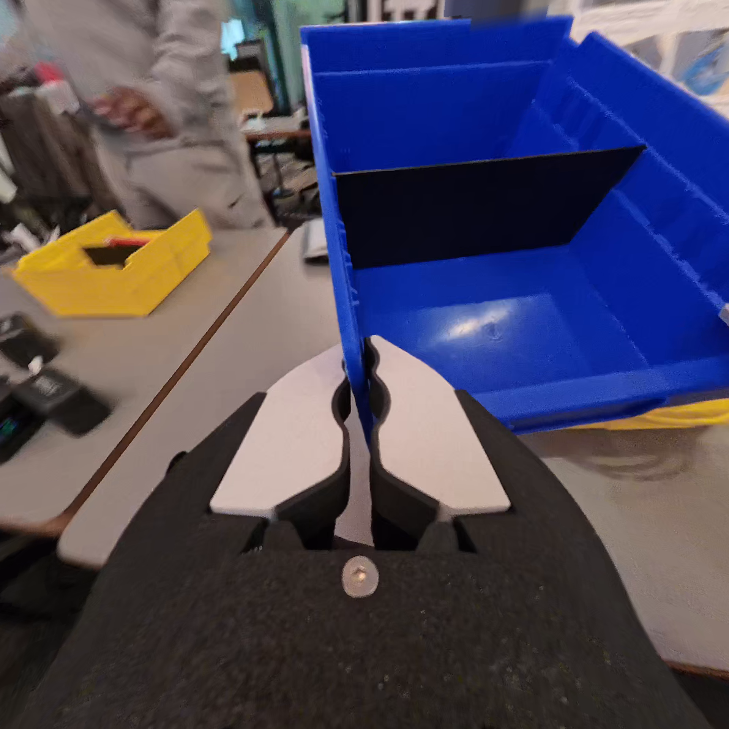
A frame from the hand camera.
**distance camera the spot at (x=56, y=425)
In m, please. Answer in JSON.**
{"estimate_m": 0.396}

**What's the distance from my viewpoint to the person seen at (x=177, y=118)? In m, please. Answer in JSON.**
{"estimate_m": 0.668}

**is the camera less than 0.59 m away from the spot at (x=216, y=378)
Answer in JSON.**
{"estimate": true}

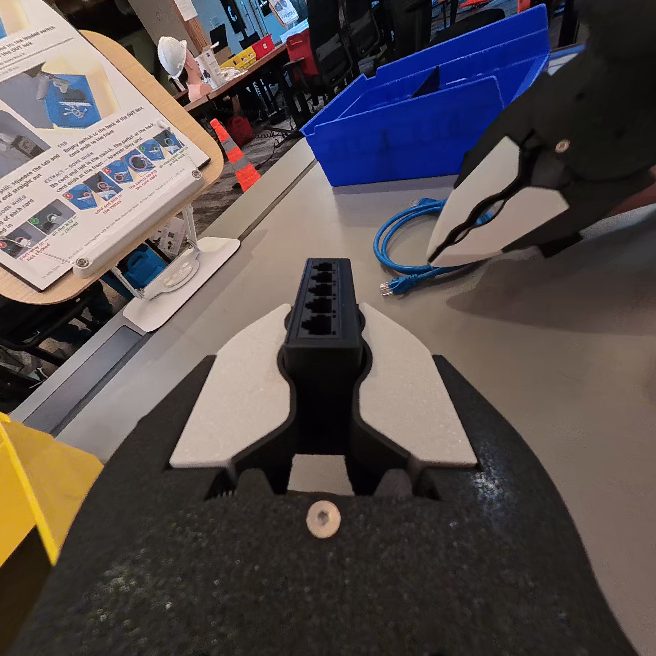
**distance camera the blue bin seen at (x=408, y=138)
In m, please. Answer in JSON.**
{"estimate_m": 0.365}

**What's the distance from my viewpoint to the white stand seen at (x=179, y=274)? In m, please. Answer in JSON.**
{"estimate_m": 0.508}

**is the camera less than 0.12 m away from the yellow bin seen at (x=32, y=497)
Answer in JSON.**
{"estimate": false}

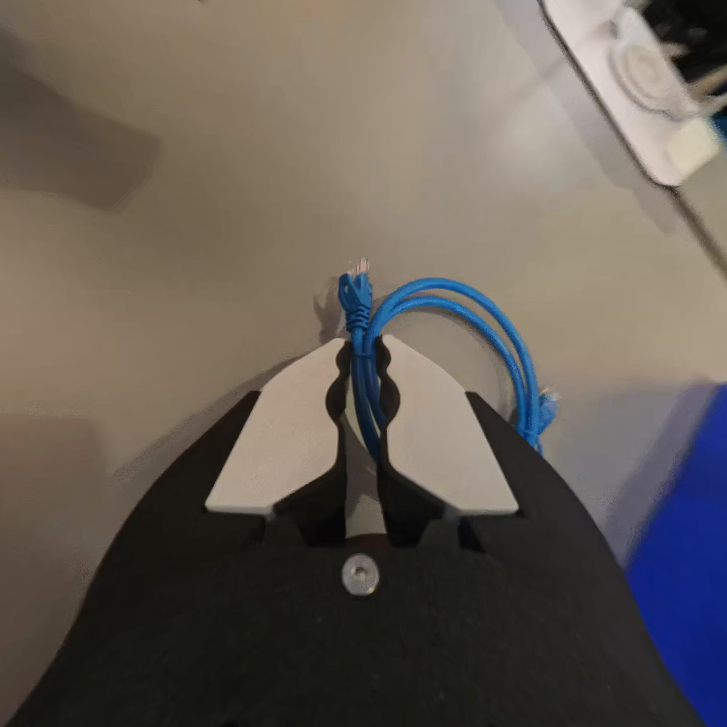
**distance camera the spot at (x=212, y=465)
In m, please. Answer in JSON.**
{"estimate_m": 0.071}

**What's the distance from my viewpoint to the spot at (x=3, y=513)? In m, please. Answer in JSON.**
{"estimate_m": 0.113}

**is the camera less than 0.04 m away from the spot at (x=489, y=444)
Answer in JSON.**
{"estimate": false}

